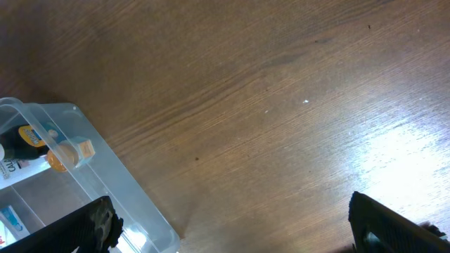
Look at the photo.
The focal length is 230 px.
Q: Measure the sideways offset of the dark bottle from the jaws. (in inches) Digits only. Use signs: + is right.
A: -10.7
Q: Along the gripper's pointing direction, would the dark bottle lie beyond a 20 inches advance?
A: no
